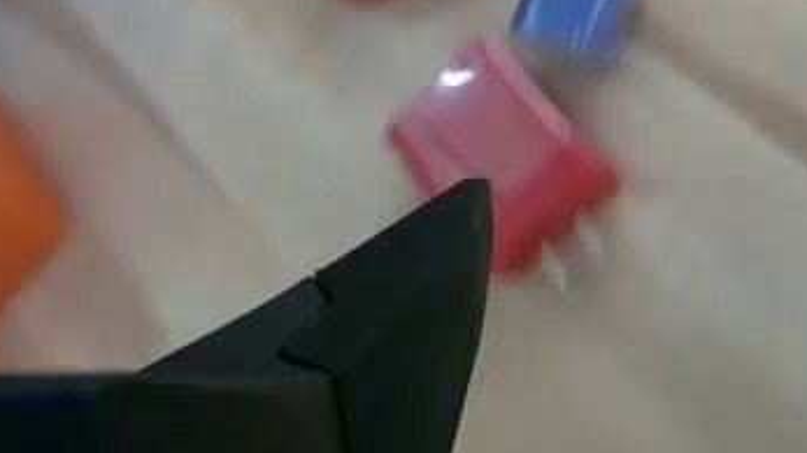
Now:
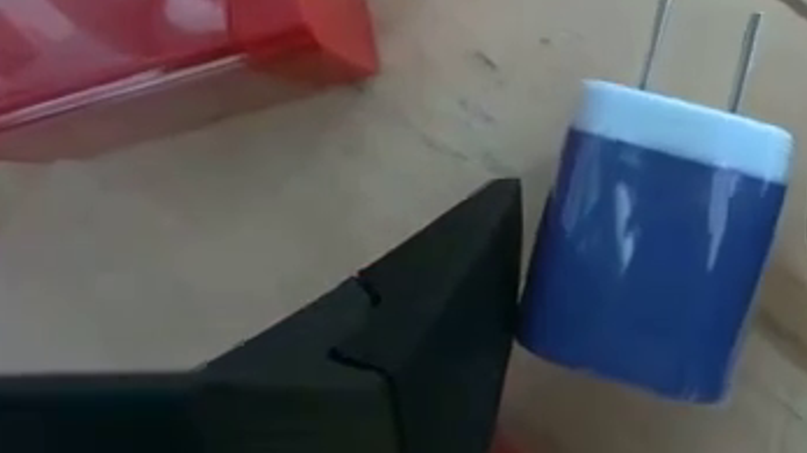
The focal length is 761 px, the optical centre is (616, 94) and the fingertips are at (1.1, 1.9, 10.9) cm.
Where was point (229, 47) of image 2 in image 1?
out of view
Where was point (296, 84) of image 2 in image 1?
out of view
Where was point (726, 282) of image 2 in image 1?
[603, 16]
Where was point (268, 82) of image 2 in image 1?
out of view
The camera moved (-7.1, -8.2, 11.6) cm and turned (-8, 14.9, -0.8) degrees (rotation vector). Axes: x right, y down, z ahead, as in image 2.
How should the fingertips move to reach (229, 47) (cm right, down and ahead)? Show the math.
Same point in image 1: out of view, so can't triangulate
Estimated depth ≈ 9.9 cm
Right of the camera = (x - centre x) × depth / focal length = (229 - 616) × 9.9 / 761 = -5.0 cm
Down from the camera = (y - centre y) × depth / focal length = (47 - 94) × 9.9 / 761 = -0.6 cm
From the fingertips = (right, down, depth) - fingertips = (-5.0, -0.6, 9.9) - (1.1, 1.9, 10.9) = (-6.1, -2.5, -1.0) cm
Would closing now pinch that exact spot? no
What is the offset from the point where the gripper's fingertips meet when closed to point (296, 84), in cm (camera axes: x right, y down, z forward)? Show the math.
Same point in image 1: out of view, so can't triangulate
Estimated depth ≈ 11.7 cm
Right of the camera = (x - centre x) × depth / focal length = (296 - 616) × 11.7 / 761 = -4.9 cm
Down from the camera = (y - centre y) × depth / focal length = (84 - 94) × 11.7 / 761 = -0.2 cm
From the fingertips = (right, down, depth) - fingertips = (-4.9, -0.2, 11.7) - (1.1, 1.9, 10.9) = (-6.0, -2.1, 0.8) cm
Would closing now pinch that exact spot? no
